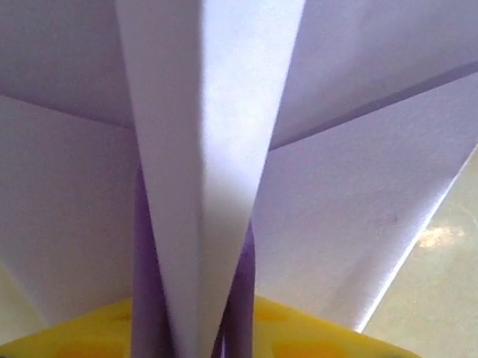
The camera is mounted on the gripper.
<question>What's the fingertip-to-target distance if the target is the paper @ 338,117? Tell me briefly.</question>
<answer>The distance separating the paper @ 338,117 from the fingertips is 49 millimetres.</answer>
